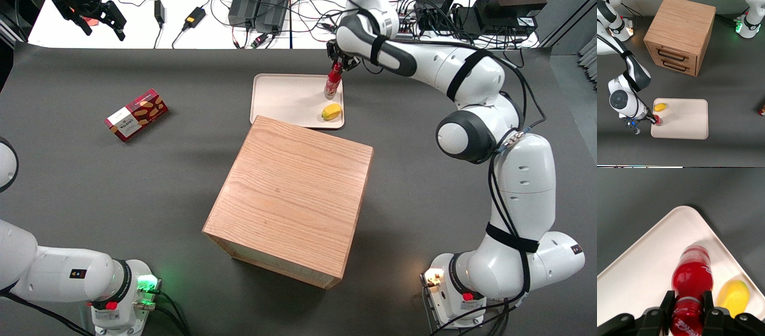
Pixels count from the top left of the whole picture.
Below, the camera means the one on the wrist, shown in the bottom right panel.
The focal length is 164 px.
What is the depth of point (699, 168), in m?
0.280
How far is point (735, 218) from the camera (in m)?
0.287
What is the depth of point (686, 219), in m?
0.295
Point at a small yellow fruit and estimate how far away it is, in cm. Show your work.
Location: (732, 297)
Edge pixels: (722, 287), (746, 305)
Size in the image = sqrt((746 - 722)^2 + (305 - 287)^2) = 30 px
Actual size: about 5.1 cm
Depth = focal length * actual size / size in the image = 164 * 5.1 / 30 = 27.9 cm
